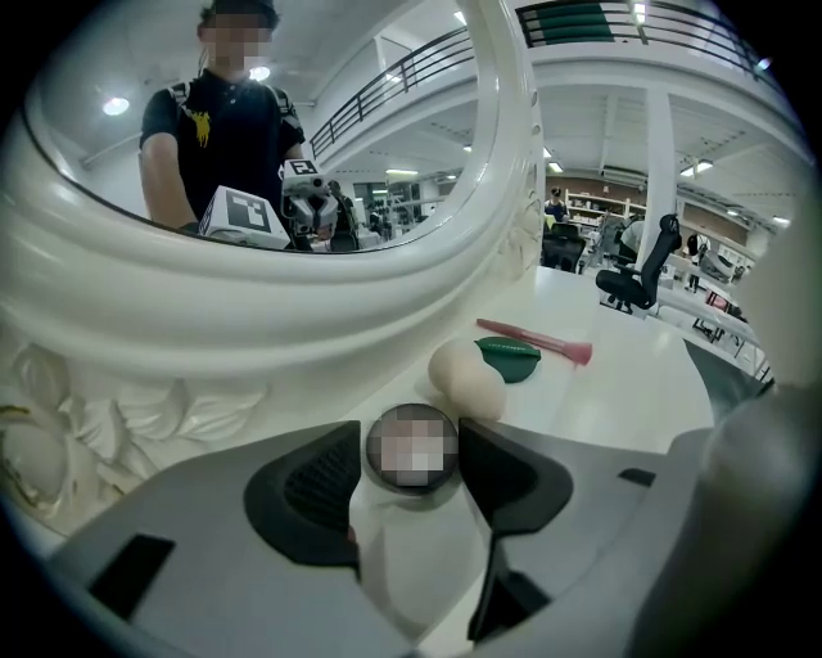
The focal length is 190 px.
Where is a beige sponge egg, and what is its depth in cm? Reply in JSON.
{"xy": [466, 375], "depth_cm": 10.7}
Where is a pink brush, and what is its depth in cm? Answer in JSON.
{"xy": [532, 338], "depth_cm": 16.4}
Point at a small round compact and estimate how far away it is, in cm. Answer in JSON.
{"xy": [411, 449], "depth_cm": 8.3}
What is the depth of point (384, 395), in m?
0.139
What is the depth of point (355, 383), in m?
0.123
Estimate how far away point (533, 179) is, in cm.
23.1
